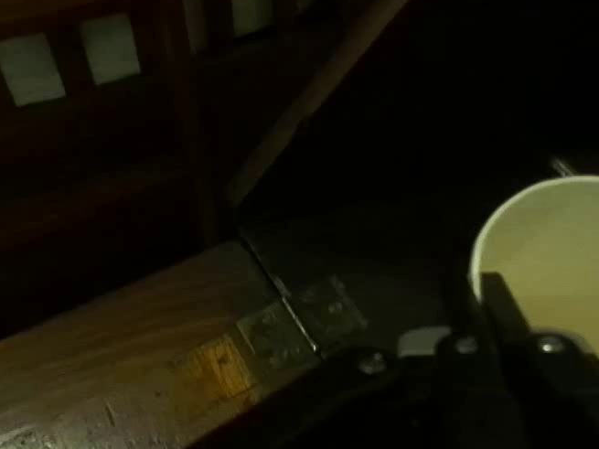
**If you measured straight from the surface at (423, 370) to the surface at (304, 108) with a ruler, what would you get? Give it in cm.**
29.5 cm

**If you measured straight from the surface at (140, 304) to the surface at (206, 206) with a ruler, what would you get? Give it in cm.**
65.9 cm

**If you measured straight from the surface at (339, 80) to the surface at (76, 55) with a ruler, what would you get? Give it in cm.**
59.0 cm

